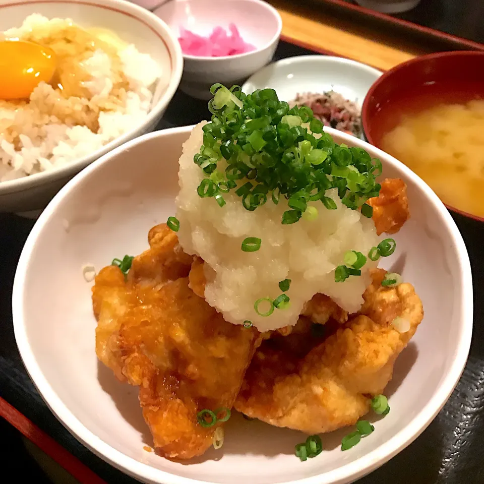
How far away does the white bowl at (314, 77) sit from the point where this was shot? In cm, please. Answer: 45
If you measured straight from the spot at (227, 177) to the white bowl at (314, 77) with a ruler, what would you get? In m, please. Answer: 0.20
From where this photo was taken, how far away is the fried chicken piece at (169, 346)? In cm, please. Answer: 28
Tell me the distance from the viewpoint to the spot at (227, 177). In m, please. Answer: 0.27
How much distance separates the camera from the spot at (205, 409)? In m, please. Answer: 0.28
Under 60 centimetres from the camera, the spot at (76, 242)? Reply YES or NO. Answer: YES
